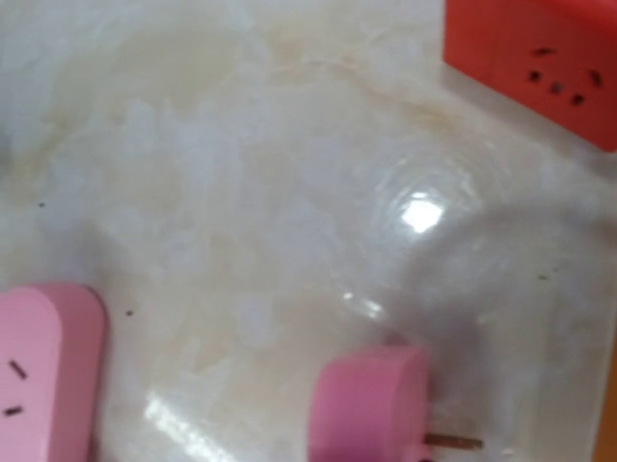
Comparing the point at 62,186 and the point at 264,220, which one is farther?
the point at 62,186

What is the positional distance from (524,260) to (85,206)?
0.495 feet

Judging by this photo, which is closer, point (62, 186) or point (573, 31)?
point (573, 31)

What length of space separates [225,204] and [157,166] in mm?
30

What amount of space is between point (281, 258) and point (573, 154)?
95mm

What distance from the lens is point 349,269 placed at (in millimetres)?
147

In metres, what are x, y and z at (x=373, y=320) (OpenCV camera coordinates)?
(0.021, 0.027, 0.144)

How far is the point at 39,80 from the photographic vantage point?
0.187 meters

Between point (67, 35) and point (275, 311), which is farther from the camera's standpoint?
point (67, 35)

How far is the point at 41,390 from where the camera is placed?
13.5cm

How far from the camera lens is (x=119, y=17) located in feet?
0.593

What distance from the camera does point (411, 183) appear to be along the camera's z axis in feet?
0.478

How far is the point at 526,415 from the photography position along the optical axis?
13.0 cm

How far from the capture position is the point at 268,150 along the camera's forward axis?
158 mm

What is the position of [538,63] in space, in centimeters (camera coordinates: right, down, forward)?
(5.8, -4.1, 11.0)

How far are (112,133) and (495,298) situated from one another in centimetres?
14.3

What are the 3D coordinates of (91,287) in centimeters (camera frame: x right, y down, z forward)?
(-7.6, 2.0, 16.8)

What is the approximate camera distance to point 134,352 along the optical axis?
0.529 ft

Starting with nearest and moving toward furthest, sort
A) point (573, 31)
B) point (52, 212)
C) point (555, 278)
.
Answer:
point (573, 31) < point (555, 278) < point (52, 212)

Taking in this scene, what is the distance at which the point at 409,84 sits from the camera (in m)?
0.150

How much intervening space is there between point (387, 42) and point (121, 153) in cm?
10.1

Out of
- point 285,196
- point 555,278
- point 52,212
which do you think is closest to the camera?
point 555,278
